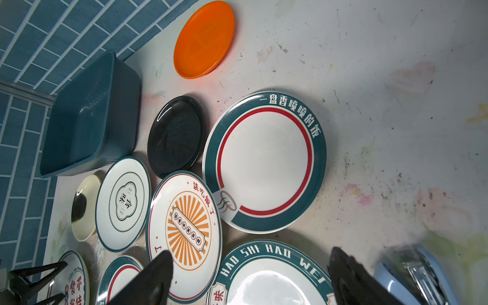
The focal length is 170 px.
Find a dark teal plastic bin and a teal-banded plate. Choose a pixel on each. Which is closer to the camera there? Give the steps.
Dark teal plastic bin: at (92, 127), depth ≈ 52.6 cm
Teal-banded plate: at (263, 166), depth ≈ 24.1 cm
Depths: 24.1 < 52.6
Closer: teal-banded plate
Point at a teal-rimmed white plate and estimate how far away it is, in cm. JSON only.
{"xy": [126, 267], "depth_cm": 33.2}
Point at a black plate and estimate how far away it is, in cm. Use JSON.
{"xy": [175, 141], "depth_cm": 33.4}
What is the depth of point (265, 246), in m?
0.21
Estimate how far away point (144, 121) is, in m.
0.41
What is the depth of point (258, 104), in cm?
25.4
